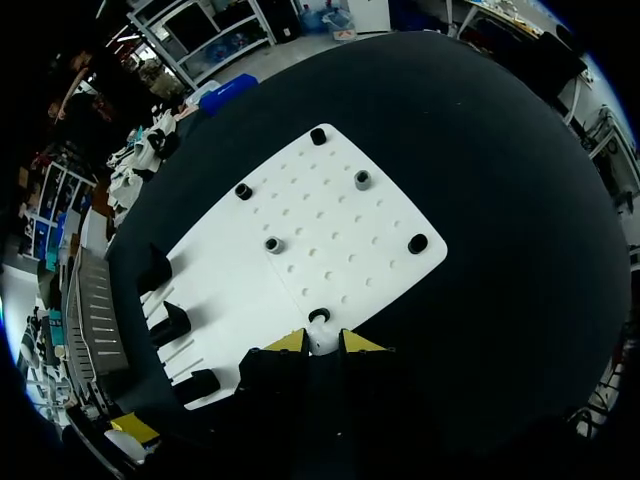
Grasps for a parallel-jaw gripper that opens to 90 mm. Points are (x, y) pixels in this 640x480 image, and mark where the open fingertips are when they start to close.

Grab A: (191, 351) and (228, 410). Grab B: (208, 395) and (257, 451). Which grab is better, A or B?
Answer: A

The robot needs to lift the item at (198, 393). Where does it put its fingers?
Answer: [[191, 364], [215, 405]]

